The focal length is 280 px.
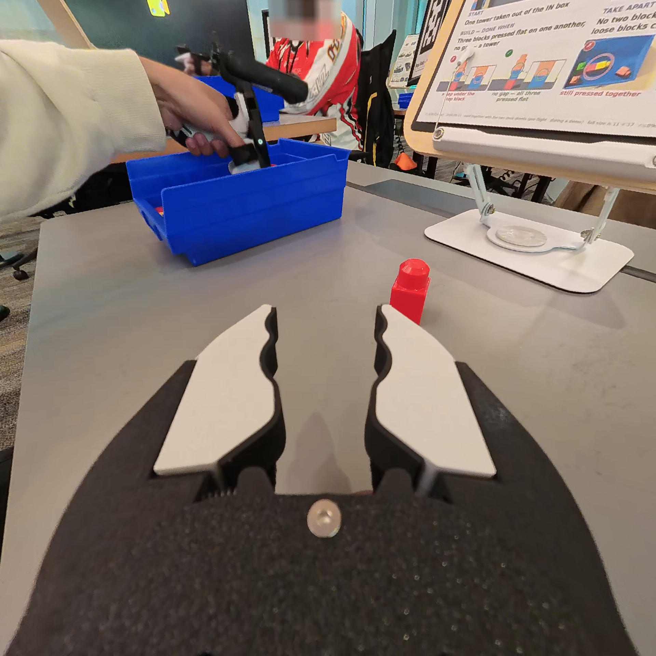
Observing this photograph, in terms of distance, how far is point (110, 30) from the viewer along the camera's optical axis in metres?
2.54

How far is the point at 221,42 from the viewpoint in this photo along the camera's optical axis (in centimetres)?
296.9

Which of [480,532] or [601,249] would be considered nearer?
[480,532]

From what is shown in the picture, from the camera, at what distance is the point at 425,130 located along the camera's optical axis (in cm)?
34.3

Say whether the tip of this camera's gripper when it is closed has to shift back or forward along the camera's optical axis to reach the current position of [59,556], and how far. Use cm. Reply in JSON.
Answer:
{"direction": "back", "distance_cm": 9.6}

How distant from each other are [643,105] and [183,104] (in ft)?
1.51

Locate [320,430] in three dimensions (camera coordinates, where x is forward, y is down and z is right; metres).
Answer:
(0.194, 0.072, -0.005)

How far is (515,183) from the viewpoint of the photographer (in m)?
2.35

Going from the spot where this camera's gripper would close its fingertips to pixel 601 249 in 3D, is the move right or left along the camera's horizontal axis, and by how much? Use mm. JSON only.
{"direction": "right", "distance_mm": 361}

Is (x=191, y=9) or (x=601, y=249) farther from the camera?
(x=191, y=9)

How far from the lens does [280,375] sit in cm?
23.2

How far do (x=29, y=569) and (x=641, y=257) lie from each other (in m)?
0.63

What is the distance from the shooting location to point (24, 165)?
0.27 meters

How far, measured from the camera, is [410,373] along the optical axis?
0.285ft

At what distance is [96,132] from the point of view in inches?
11.89

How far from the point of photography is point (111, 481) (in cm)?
5.8

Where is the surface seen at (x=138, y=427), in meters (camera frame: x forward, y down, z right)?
(0.069, 0.025, -0.048)

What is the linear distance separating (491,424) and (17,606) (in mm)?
228

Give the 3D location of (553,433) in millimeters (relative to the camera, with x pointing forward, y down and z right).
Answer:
(187, 71, 153)

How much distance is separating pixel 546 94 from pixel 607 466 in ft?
1.05

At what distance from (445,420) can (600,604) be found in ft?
0.12

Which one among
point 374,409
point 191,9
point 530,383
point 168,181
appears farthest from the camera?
point 191,9

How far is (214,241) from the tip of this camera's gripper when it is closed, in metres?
0.29

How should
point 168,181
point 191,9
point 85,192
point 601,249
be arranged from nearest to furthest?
point 601,249 < point 168,181 < point 85,192 < point 191,9

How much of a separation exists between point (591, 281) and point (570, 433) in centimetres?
22.0

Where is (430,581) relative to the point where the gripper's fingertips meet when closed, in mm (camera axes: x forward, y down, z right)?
(-101, 48, 16)

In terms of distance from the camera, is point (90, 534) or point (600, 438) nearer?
point (90, 534)
